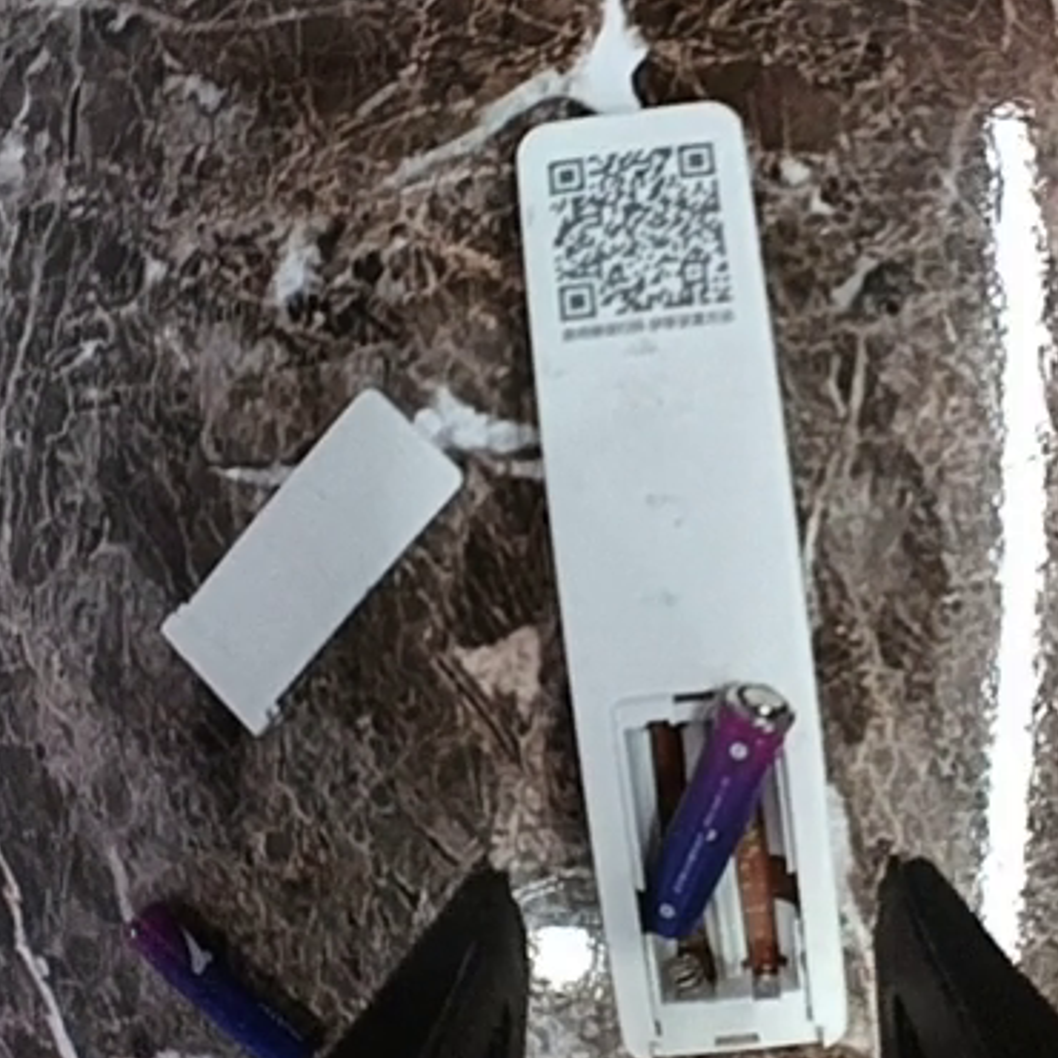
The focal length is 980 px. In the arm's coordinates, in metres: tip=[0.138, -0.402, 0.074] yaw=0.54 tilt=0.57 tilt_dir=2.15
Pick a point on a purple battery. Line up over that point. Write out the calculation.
Purple battery: at (719, 802)
Going straight down, the gripper lands at: (708, 817)
Error right in the image ≈ 0.002 m
Error up in the image ≈ 0.003 m
Image right, in the arm's axes = (cos(yaw), sin(yaw)) = (cos(0.54), sin(0.54)) = (0.858, 0.514)
Image up, in the arm's axes = (-sin(yaw), cos(yaw)) = (-0.514, 0.858)
Move = error right × image right + error up × image up = 0.002 × (0.858, 0.514) + 0.003 × (-0.514, 0.858) = (0.000, 0.004) m
New position = tip + move = (0.138, -0.402) + (0.000, 0.004) = (0.138, -0.398) m
Length of the move = √(0.000² + 0.004²) = 0.004 m
Lined up already (within 0.02 m)? 0.004 < 0.02, so yes
